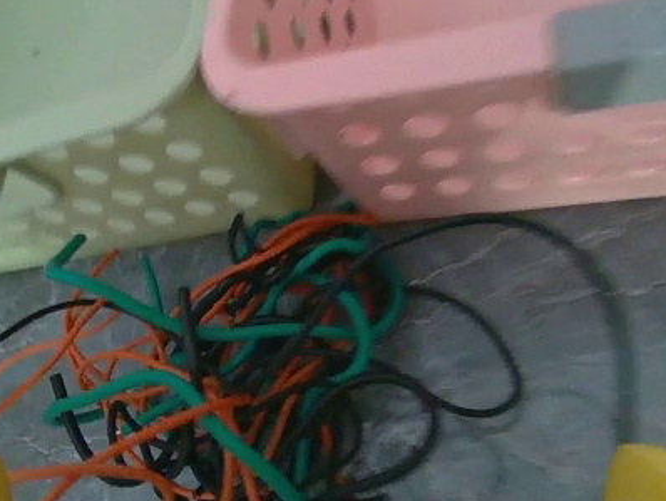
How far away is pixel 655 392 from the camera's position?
15.4 cm

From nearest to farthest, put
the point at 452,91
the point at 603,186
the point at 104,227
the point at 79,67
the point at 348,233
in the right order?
the point at 452,91, the point at 603,186, the point at 348,233, the point at 104,227, the point at 79,67

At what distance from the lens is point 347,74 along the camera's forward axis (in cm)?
11.4

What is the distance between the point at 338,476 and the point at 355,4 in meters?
0.142

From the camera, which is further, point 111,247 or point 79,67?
point 79,67

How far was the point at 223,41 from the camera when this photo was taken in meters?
0.129

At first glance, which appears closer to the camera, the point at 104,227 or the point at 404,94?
the point at 404,94

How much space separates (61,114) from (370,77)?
72 mm

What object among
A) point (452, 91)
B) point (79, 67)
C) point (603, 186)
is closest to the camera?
point (452, 91)

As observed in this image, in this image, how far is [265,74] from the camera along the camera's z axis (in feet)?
0.397

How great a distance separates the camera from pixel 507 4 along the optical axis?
0.677ft

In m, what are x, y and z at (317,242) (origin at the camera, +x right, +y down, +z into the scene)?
(-0.005, -0.002, 0.184)

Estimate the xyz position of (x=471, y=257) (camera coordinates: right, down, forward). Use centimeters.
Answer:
(3.8, 0.2, 18.3)

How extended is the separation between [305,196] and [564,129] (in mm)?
86

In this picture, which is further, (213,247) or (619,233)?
(213,247)

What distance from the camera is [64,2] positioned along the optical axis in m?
0.297

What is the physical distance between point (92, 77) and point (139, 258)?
0.093 meters

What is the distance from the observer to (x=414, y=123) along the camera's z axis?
0.442 feet

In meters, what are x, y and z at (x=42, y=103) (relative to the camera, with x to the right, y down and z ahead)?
(-0.125, -0.063, 0.274)

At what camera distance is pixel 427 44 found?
0.359ft

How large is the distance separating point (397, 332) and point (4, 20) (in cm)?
25.9

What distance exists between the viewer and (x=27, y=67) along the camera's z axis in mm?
288

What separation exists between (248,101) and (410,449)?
9.8 cm
